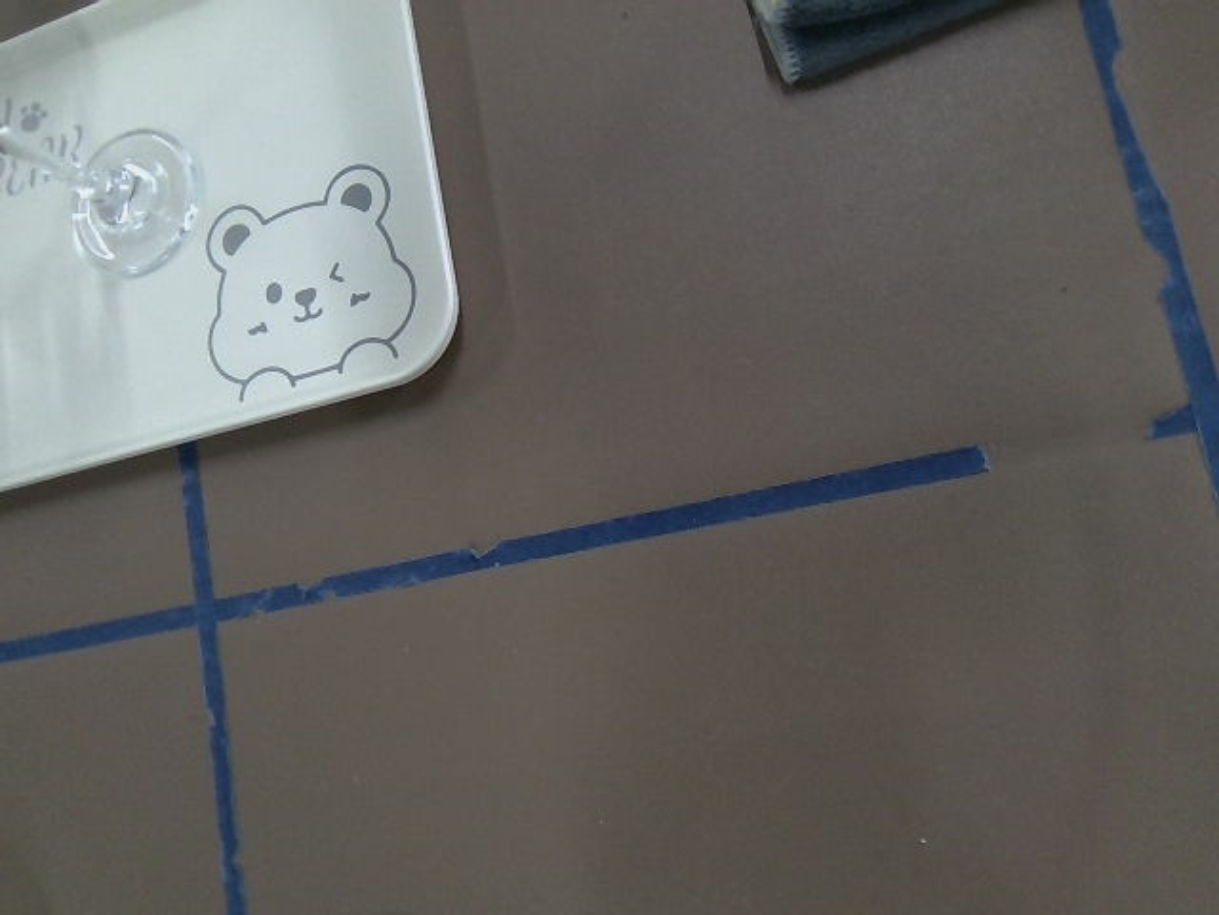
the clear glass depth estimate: 0.414 m
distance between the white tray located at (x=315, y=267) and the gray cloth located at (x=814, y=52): 0.226 m
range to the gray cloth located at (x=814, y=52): 0.337 m
